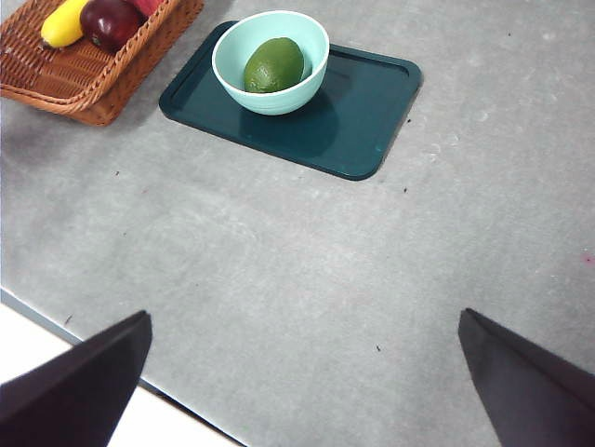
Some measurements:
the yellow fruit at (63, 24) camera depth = 508 mm
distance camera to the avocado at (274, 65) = 409 mm
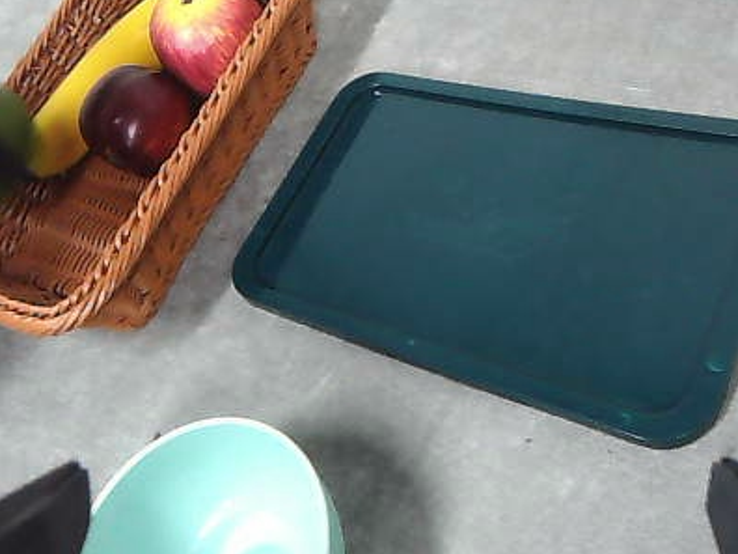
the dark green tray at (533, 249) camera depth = 404 mm
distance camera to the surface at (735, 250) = 361 mm
